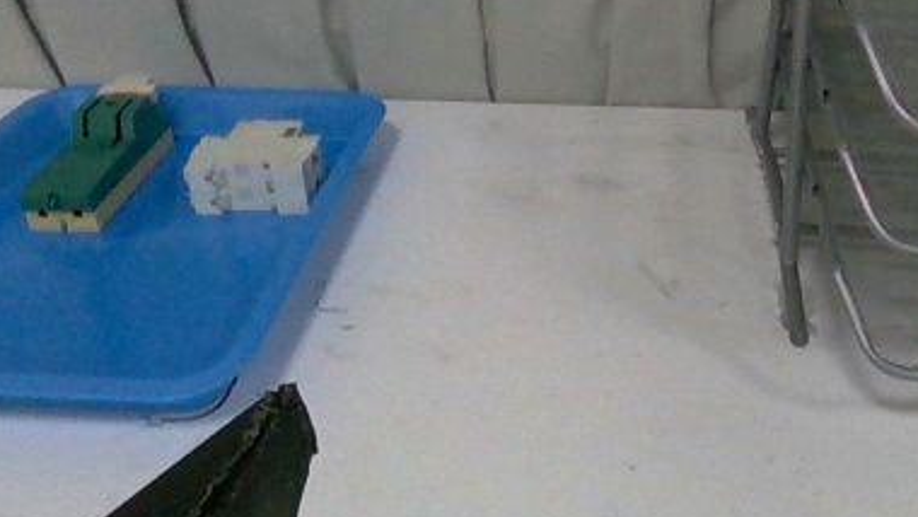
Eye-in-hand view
Does the white block located at (254, 167) appear to the left or to the right of the green-and-cream strip in the frame?
Right.
Based on the photo, is the white block located at (254, 167) narrow enough to grip with fingers that open to 20 centimetres? True or false?
True.
